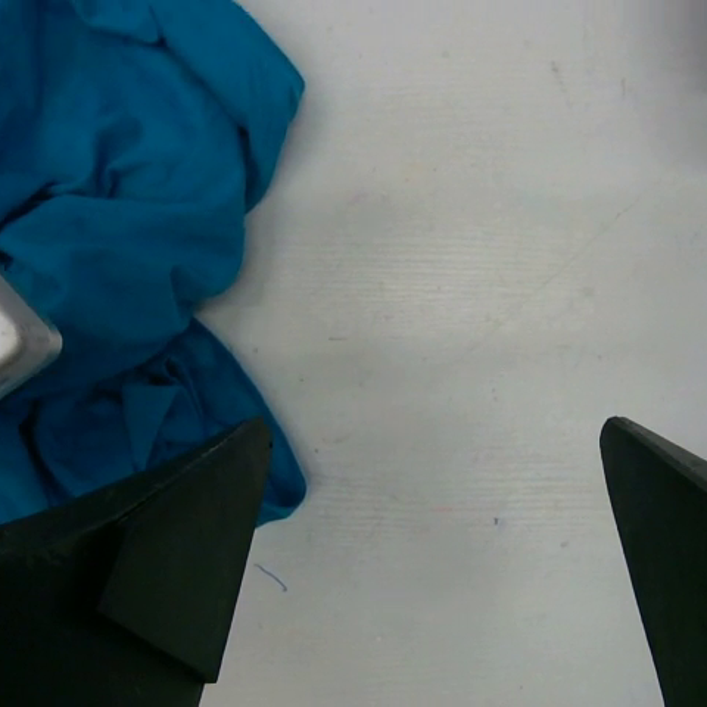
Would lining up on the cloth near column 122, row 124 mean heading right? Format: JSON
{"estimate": false}
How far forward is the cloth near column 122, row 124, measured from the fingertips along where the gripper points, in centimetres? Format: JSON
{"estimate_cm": 22.1}
